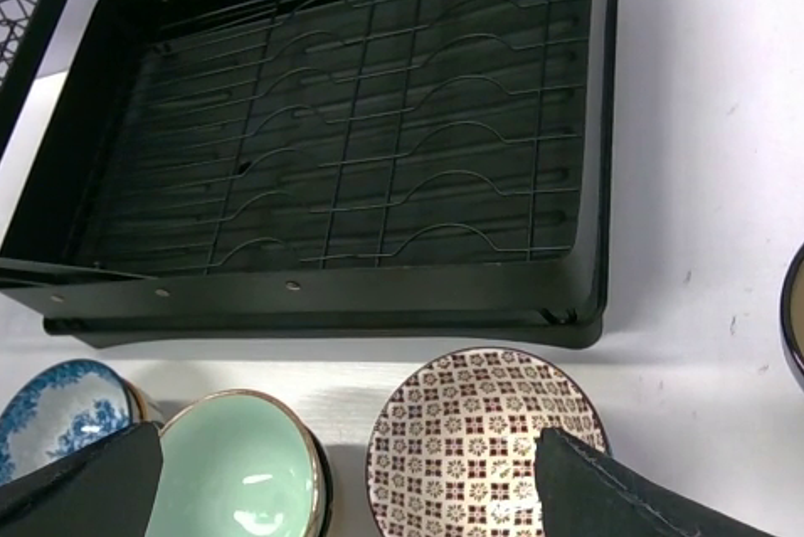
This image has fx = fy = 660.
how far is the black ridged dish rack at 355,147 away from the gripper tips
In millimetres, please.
The black ridged dish rack at 355,147 is 374 mm away.
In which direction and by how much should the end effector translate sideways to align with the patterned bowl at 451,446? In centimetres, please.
Should be 5.1 cm to the right.
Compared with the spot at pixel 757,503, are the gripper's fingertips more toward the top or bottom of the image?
The gripper's fingertips are closer to the top edge than the spot at pixel 757,503.
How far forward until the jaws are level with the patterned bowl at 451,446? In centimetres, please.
The patterned bowl at 451,446 is 11.5 cm ahead.
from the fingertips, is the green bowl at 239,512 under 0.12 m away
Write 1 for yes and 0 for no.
0
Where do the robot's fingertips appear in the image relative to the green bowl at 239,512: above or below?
The robot's fingertips appear above the green bowl at 239,512 in the image.
